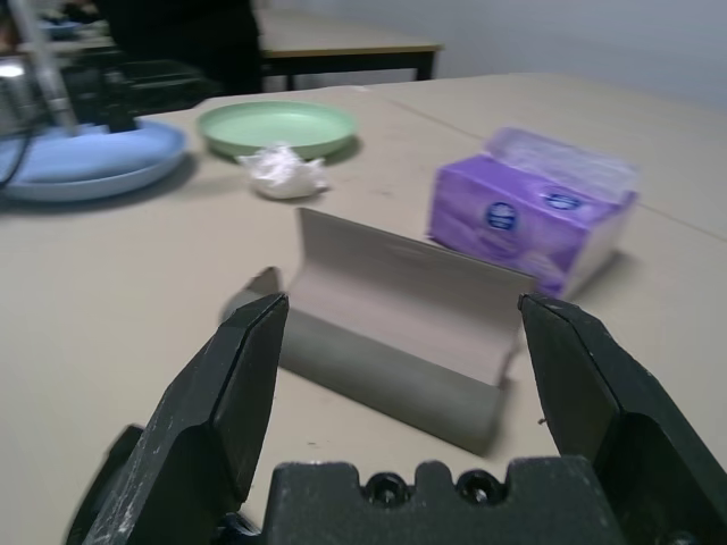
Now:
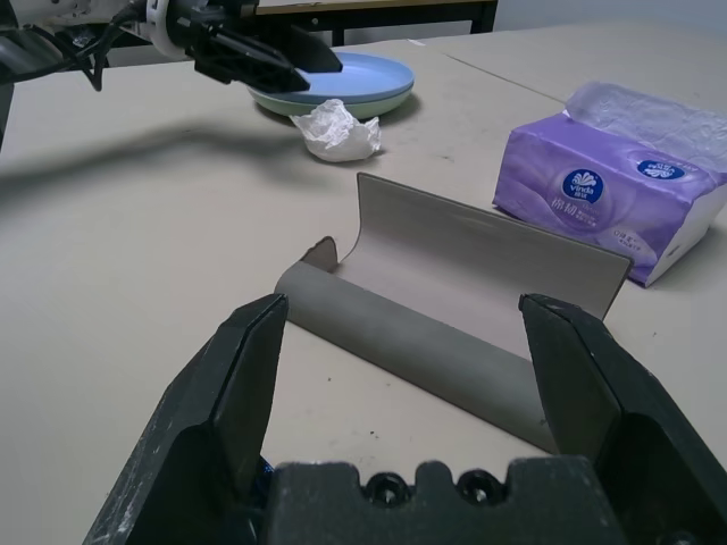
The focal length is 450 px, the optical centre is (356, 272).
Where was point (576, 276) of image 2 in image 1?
[493, 295]
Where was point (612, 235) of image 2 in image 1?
[528, 259]
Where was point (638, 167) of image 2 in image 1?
[546, 200]
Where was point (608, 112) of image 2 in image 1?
[520, 153]
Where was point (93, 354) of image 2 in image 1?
[37, 385]
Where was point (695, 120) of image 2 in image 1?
[590, 160]
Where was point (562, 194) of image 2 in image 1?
[484, 225]
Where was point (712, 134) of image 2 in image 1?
[603, 172]
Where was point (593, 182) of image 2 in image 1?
[510, 213]
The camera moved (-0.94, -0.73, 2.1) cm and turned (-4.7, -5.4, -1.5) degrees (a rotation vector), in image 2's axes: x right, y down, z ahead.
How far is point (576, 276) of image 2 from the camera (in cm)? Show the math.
In image 1: (493, 295)
Lens distortion: small
Without the rotation = (493, 295) rotated by (4.7, 5.4, 1.5) degrees = (540, 262)
Shift in x = 540 - 576 = -36 px
Pixels from centre = 540 - 356 = 184 px
Depth = (focal length * move right - pixels from centre * move ahead) / shift = (450 * (-0.94) - 184 * 2.1) / (-36) = (-423 - 386.4) / (-36) = -809.4 / (-36) = 22.5 cm
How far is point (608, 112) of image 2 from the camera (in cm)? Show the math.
In image 1: (520, 153)
Lens distortion: small
Without the rotation = (520, 153) rotated by (4.7, 5.4, 1.5) degrees = (579, 112)
Shift in x = 579 - 608 = -29 px
Pixels from centre = 579 - 356 = 223 px
Depth = (focal length * move right - pixels from centre * move ahead) / shift = (450 * (-0.94) - 223 * 2.1) / (-29) = (-423 - 468.3) / (-29) = -891.3 / (-29) = 30.7 cm
